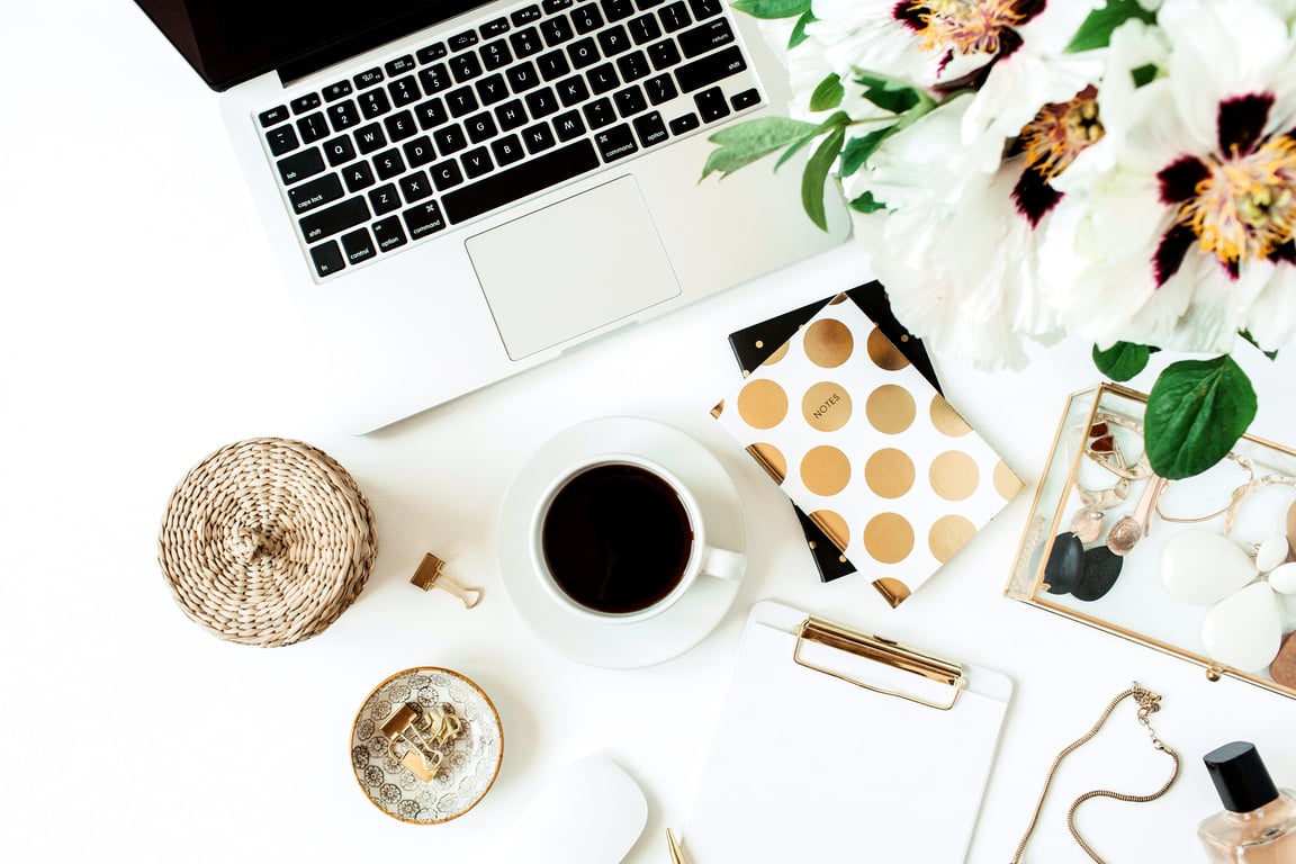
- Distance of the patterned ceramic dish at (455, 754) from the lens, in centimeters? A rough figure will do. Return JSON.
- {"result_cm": 74}
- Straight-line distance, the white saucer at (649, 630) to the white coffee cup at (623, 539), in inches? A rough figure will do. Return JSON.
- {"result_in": 2}
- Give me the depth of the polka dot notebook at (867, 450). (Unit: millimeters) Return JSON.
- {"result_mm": 746}
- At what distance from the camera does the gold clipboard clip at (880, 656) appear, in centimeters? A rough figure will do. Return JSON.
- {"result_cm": 74}
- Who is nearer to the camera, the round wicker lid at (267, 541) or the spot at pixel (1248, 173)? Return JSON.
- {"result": "spot at pixel (1248, 173)"}
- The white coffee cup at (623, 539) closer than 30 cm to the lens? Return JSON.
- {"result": false}
